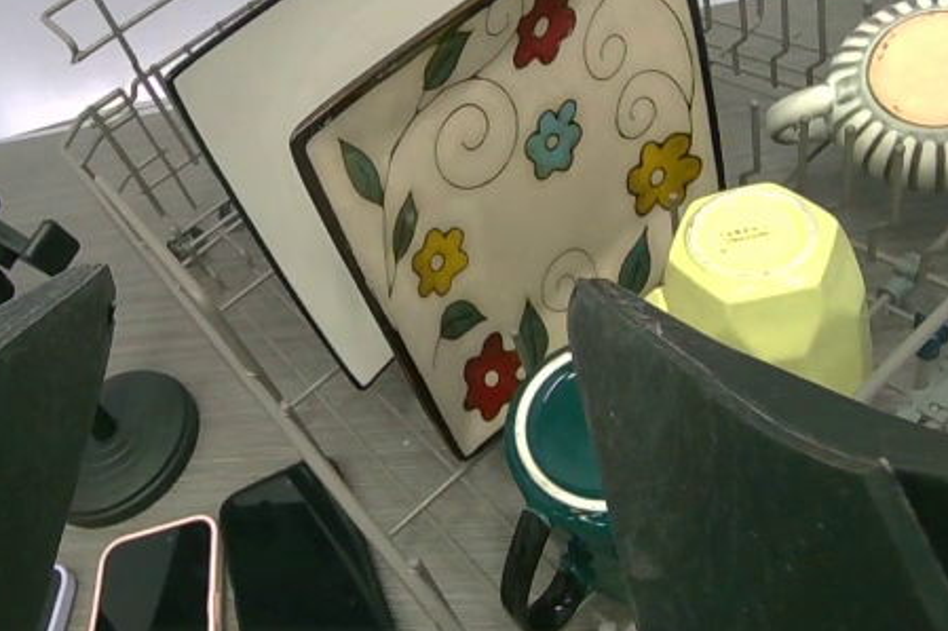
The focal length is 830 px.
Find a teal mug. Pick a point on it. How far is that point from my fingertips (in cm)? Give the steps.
Where the fingertips would meet: pixel (336, 295), depth ≈ 14.9 cm
Teal mug: pixel (552, 461), depth ≈ 31.1 cm
Ahead = object depth - fingertip depth = 31.1 - 14.9 = 16.2 cm
Right of the fingertips ≈ 7.9 cm
Down from the fingertips ≈ 8.2 cm
Straight-line distance = sqrt(ahead^2 + right^2 + down^2) = sqrt(16.2^2 + 7.9^2 + 8.2^2) = 19.8 cm
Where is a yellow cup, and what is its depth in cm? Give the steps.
Location: (763, 275)
Opposite edges: (678, 231), (867, 316)
Apparent size = sqrt((867 - 678)^2 + (316 - 231)^2) = 207 px
Real size ≈ 7.7 cm
Depth = focal length * real size / apparent size = 830 * 7.7 / 207 = 30.9 cm
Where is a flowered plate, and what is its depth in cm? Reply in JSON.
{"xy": [509, 159], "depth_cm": 37.2}
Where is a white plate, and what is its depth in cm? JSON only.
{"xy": [248, 89], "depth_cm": 39.2}
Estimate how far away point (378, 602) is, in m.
0.41
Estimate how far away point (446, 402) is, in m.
0.39
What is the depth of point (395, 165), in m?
0.34
